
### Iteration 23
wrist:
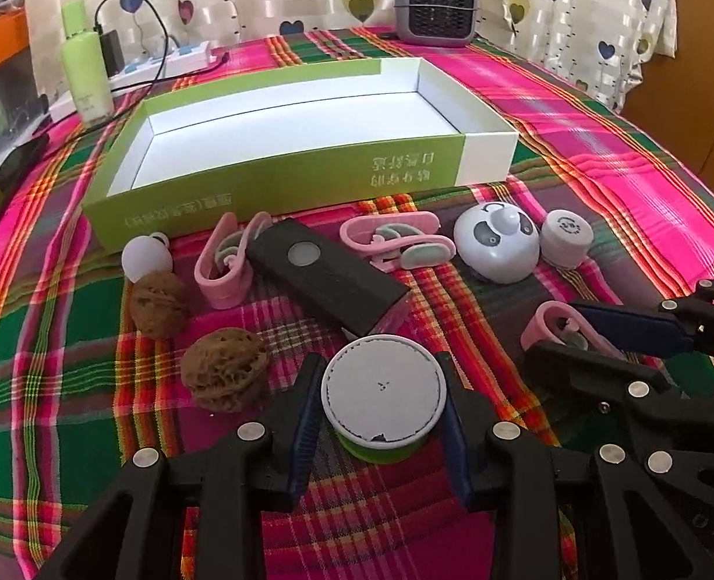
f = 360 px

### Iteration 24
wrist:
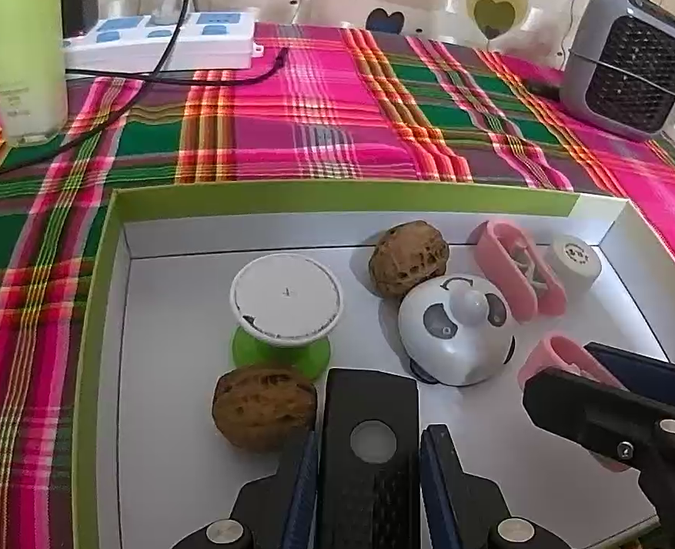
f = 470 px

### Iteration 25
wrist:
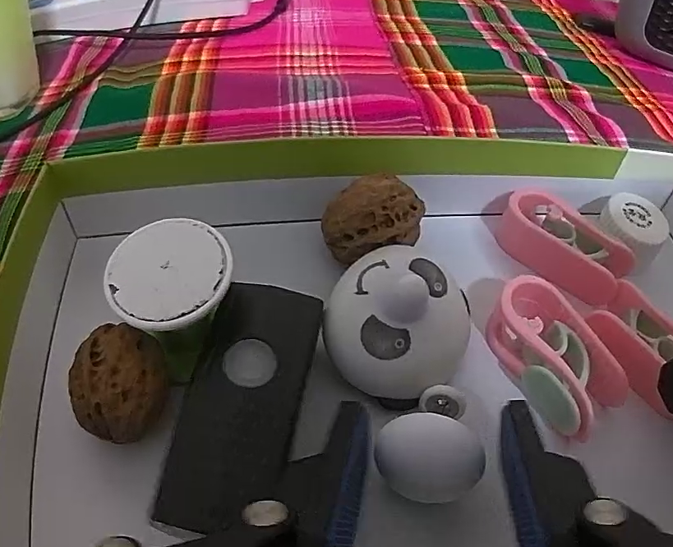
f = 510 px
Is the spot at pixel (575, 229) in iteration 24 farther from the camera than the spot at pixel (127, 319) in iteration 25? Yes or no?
yes
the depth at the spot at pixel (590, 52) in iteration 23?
24.3 inches
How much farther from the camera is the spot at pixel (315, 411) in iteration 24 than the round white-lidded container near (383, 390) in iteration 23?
1.4 inches
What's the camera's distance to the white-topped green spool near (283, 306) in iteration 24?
5.3 inches
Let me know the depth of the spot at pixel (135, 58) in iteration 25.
10.0 inches
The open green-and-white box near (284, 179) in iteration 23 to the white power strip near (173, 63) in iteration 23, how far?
14.3 inches
